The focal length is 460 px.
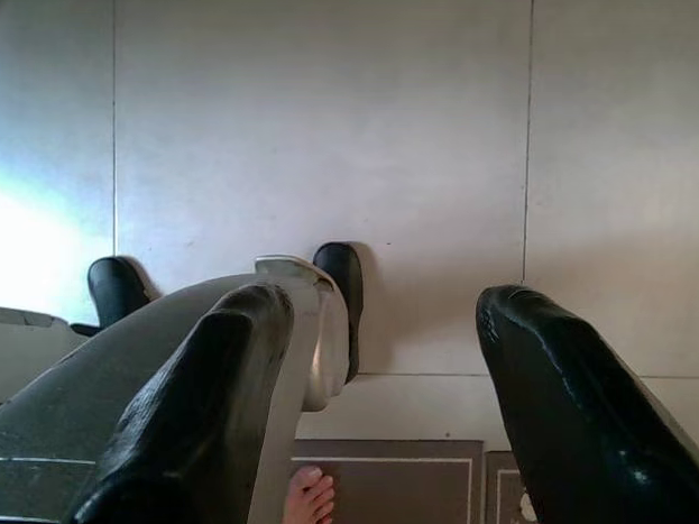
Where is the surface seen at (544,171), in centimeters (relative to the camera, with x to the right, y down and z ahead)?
(27.2, -12.6, 62.1)

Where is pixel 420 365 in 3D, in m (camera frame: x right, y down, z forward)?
(0.101, 0.149, 0.647)

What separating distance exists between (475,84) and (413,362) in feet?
1.313

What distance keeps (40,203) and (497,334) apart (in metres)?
0.732

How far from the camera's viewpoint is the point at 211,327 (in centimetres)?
7.5

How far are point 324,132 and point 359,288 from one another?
0.224 m

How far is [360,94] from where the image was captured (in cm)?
61.7

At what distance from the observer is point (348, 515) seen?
663mm

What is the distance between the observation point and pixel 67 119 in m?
0.627

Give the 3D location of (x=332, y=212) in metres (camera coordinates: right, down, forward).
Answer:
(-0.024, -0.069, 0.629)

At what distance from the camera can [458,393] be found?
2.133 feet

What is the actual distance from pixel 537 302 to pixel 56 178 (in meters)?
0.728

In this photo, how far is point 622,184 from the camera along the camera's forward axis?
0.621m

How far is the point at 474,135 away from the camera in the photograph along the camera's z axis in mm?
618

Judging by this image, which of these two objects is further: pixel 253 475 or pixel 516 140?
pixel 516 140

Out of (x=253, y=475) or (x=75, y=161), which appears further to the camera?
(x=75, y=161)

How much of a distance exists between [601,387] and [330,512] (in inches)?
27.26

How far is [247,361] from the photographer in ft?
0.233

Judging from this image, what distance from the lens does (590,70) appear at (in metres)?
0.610

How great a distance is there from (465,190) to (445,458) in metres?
0.391

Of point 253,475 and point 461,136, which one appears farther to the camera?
point 461,136
